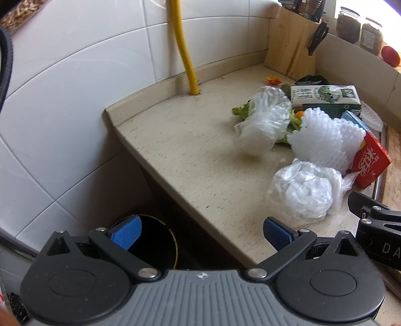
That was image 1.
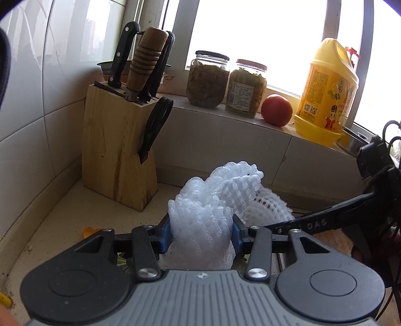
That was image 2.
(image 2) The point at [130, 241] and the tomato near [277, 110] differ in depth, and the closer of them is the point at [130, 241].
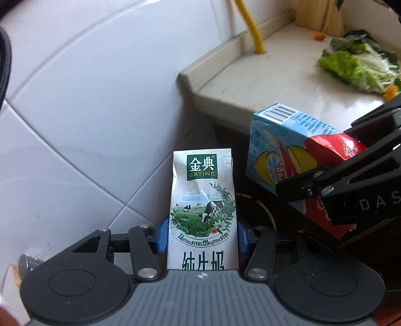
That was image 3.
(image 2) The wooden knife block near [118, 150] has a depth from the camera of 28 centimeters.
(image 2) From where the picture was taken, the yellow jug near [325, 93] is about 29 centimeters away.
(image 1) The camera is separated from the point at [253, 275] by 6 centimeters.
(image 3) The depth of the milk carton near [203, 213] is 13 centimeters.
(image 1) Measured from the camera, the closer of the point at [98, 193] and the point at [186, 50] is the point at [186, 50].
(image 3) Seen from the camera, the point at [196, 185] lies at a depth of 15 centimeters.
